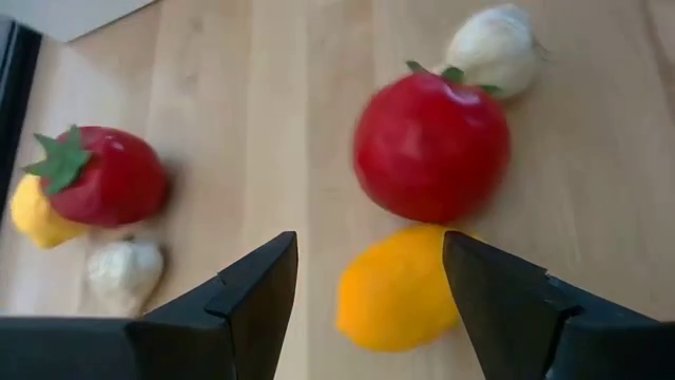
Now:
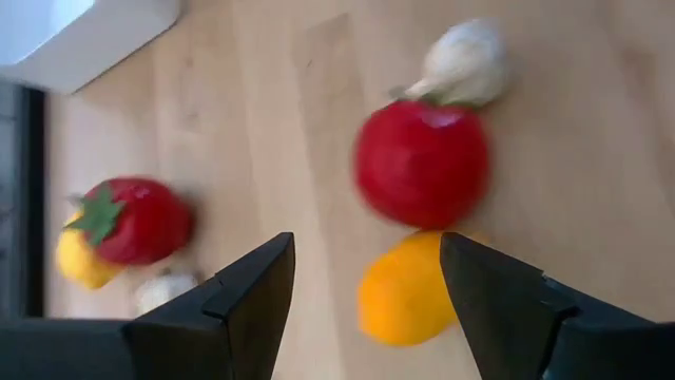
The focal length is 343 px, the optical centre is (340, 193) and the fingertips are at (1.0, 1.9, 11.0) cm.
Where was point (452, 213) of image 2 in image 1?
[458, 206]
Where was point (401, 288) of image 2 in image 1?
[390, 285]
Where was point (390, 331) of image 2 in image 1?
[372, 332]
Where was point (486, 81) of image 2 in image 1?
[513, 69]
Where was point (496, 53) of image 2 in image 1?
[527, 39]
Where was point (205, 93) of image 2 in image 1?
[208, 59]
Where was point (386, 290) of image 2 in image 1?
[372, 285]
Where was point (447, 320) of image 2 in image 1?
[436, 325]
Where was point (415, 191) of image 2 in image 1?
[422, 175]
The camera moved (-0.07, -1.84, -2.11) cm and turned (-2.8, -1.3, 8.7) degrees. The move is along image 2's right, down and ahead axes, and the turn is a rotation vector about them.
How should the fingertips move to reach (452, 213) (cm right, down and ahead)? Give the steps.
In image 1: (458, 206)
Lens distortion: small
With the camera's turn undone = (458, 206) rotated by (2.8, 1.3, -8.7) degrees = (466, 171)
Parallax in y = 171 - 213 = -42 px
Pixels from centre = 171 - 193 = -22 px
Depth = (focal length * move down - pixels from centre * move ahead) / parallax = (343 * (-1.84) - (-22) * (-2.11)) / (-42) = (-631.12 - 46.42) / (-42) = -677.54 / (-42) = 16.1 cm
Right of the camera = (x - centre x) * depth / focal length = (452 - 340) * 16.1 / 343 = 5.3 cm
Down from the camera = (y - centre y) * depth / focal length = (213 - 193) * 16.1 / 343 = 0.9 cm
From the fingertips = (right, down, depth) - fingertips = (5.3, 0.9, 16.1) - (1.0, 1.9, 11.0) = (4.3, -1.0, 5.1) cm
Between the fingers? no
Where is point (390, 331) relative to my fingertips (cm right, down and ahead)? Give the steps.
In image 1: (372, 332)
Lens distortion: small
With the camera's turn undone = (372, 332) rotated by (2.8, 1.3, -8.7) degrees = (398, 306)
Parallax in y = 306 - 331 = -25 px
Pixels from centre = 306 - 193 = 113 px
Depth = (focal length * move down - pixels from centre * move ahead) / parallax = (343 * (-1.84) - 113 * (-2.11)) / (-25) = (-631.12 - (-238.43)) / (-25) = -392.69 / (-25) = 15.7 cm
Right of the camera = (x - centre x) * depth / focal length = (390 - 340) * 15.7 / 343 = 2.3 cm
Down from the camera = (y - centre y) * depth / focal length = (331 - 193) * 15.7 / 343 = 6.3 cm
From the fingertips = (right, down, depth) - fingertips = (2.3, 6.3, 15.7) - (1.0, 1.9, 11.0) = (1.3, 4.4, 4.7) cm
Between the fingers? no
